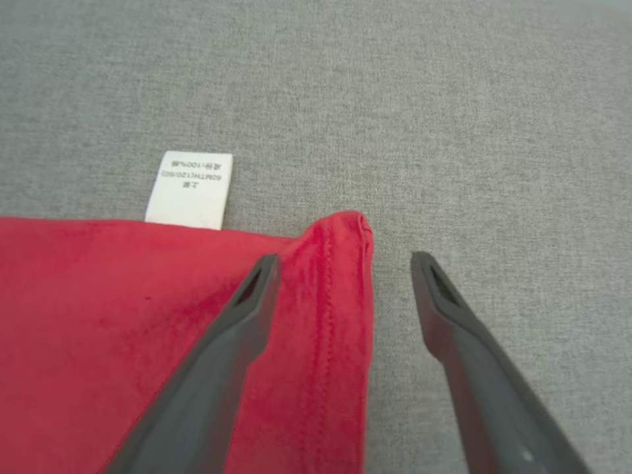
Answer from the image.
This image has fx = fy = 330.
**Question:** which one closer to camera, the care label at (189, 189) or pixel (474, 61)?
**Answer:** the care label at (189, 189)

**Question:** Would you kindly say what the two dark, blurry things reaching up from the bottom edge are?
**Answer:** The gripper's fingers

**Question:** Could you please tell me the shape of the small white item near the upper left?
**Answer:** Roughly rectangular

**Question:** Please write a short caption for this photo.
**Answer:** Gripper over red fabric on grey cloth

